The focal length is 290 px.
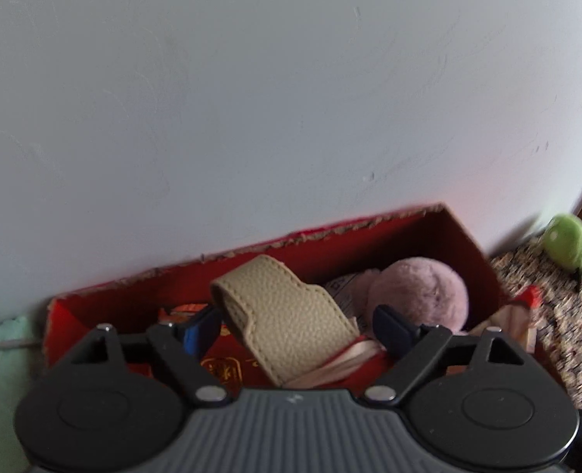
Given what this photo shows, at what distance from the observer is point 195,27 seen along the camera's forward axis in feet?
0.340

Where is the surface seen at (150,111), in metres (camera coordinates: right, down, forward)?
(-0.072, -0.065, 0.126)

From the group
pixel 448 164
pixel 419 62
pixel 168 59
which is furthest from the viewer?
pixel 448 164

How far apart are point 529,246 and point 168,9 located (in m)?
0.535

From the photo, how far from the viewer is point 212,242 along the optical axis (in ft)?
0.649

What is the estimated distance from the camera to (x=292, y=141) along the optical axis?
6.49 inches

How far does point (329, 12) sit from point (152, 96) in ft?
0.327

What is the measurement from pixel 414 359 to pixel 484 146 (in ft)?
0.718

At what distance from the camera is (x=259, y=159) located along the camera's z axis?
167 millimetres

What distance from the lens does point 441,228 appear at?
234 mm

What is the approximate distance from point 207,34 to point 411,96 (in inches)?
5.08

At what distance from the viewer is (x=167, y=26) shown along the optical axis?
0.099m

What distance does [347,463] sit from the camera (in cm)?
3.9

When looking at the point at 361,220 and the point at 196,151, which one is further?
the point at 361,220

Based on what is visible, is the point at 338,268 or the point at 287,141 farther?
the point at 338,268

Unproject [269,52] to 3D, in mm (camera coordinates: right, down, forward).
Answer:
(-11, -93, 124)

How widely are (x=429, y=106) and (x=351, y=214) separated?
10.1 cm

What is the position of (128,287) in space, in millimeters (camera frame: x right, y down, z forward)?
(-125, 39, 195)

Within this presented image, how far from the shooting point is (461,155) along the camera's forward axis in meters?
0.203

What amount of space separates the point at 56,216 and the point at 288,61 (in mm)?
169

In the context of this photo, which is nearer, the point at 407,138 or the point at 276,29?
the point at 276,29

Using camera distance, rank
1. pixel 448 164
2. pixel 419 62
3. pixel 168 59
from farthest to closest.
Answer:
1. pixel 448 164
2. pixel 419 62
3. pixel 168 59

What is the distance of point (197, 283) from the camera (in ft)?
0.679
